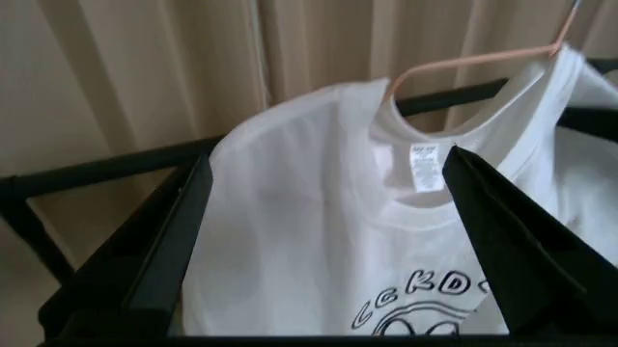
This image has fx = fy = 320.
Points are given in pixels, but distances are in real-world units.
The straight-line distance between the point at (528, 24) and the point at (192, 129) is 63.3 centimeters.
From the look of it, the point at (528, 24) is 57.5 centimeters from the camera.
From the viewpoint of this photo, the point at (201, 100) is 41.9 centimeters away.
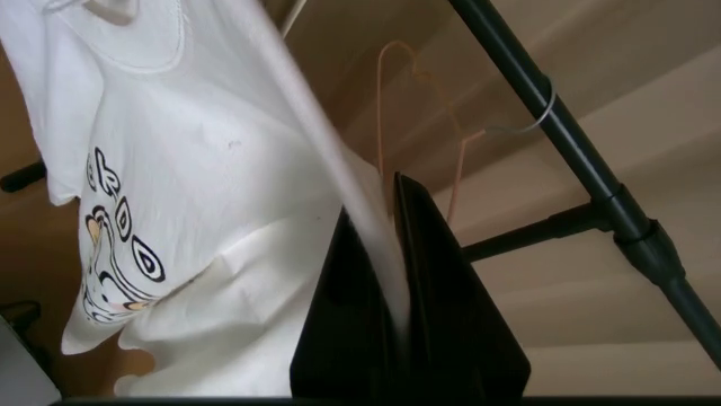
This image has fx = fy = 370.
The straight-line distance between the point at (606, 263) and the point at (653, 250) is 31.6 centimeters.
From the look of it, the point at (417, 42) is 51.2 centimeters from the camera.
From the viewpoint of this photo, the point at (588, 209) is 28.7 centimeters away.
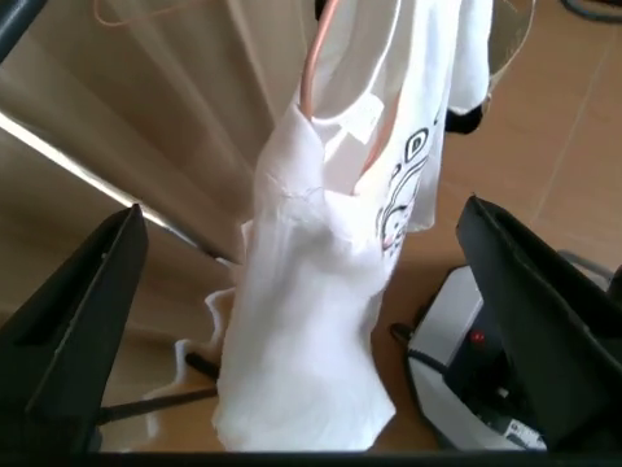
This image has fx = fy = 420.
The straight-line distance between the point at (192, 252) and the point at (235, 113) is 36.4 centimeters.
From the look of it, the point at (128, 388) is 100.8 centimeters from the camera.
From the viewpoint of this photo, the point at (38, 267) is 61.6 centimeters away.
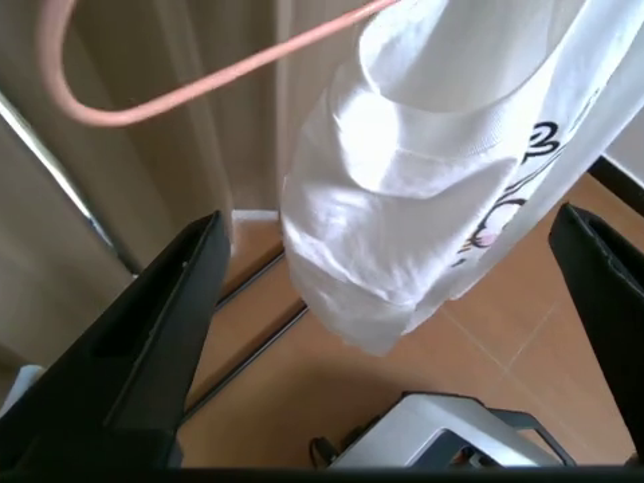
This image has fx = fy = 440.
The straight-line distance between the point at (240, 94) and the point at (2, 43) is 37.7 centimeters.
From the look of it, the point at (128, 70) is 61.1 centimeters from the camera.
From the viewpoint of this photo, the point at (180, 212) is 94.7 centimeters away.
